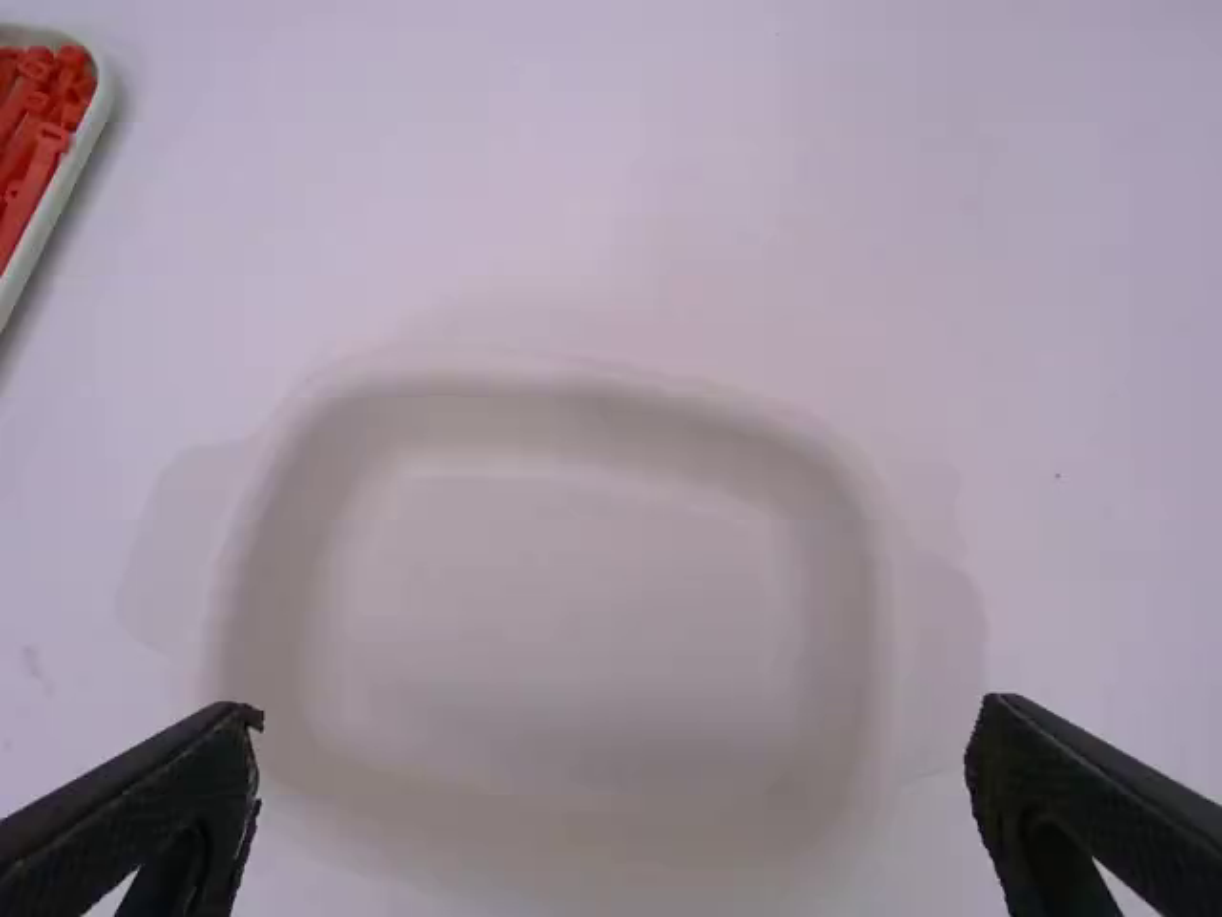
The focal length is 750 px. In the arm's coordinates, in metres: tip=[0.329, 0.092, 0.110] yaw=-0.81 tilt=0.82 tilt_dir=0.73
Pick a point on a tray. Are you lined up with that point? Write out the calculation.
Tray: at (67, 161)
Spot straight below the gripper: (604, 747)
Error right in the image ≈ -0.207 m
Error up in the image ≈ 0.209 m
Image right, in the arm's axes = (cos(yaw), sin(yaw)) = (cos(-0.81), sin(-0.81)) = (0.689, -0.724)
Image up, in the arm's axes = (-sin(yaw), cos(yaw)) = (0.724, 0.689)
Move = error right × image right + error up × image up = -0.207 × (0.689, -0.724) + 0.209 × (0.724, 0.689) = (0.009, 0.294) m
Goal = tip + move = (0.329, 0.092) + (0.009, 0.294) = (0.338, 0.386) m
Distance to move = √(0.009² + 0.294²) = 0.294 m
Lined up (within 0.02 m)? 0.294 ≥ 0.02, so no
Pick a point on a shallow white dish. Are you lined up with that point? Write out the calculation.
Shallow white dish: at (869, 497)
Spot straight below the gripper: (604, 747)
Error right in the image ≈ 0.077 m
Error up in the image ≈ 0.069 m
Image right, in the arm's axes = (cos(yaw), sin(yaw)) = (cos(-0.81), sin(-0.81)) = (0.689, -0.724)
Image up, in the arm's axes = (-sin(yaw), cos(yaw)) = (0.724, 0.689)
Move = error right × image right + error up × image up = 0.077 × (0.689, -0.724) + 0.069 × (0.724, 0.689) = (0.103, -0.008) m
Goal = tip + move = (0.329, 0.092) + (0.103, -0.008) = (0.432, 0.084) m
Distance to move = √(0.103² + (-0.008)²) = 0.103 m
Lined up (within 0.02 m)? 0.103 ≥ 0.02, so no
